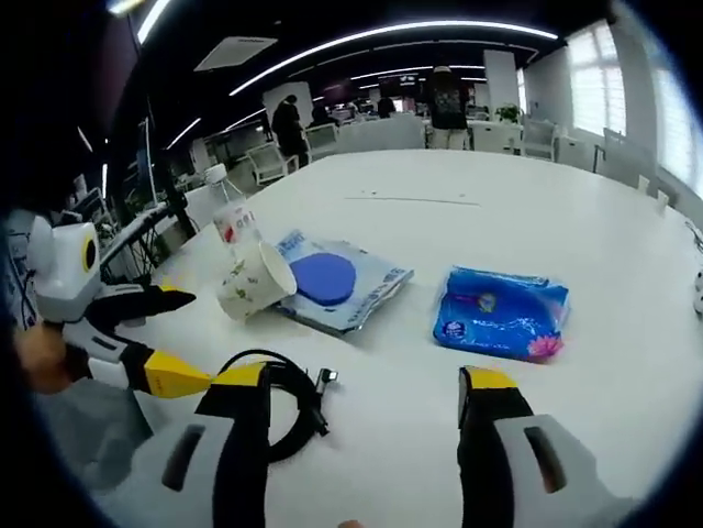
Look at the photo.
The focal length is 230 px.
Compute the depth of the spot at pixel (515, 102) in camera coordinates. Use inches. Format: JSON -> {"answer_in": 126.9}
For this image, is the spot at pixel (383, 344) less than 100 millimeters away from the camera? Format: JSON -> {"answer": false}
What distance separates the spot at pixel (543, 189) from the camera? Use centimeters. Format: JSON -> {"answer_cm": 43.2}
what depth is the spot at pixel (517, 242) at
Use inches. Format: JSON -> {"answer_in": 11.4}
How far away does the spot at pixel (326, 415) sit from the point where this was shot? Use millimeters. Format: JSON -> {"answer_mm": 159}
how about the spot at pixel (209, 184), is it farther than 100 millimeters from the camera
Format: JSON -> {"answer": true}
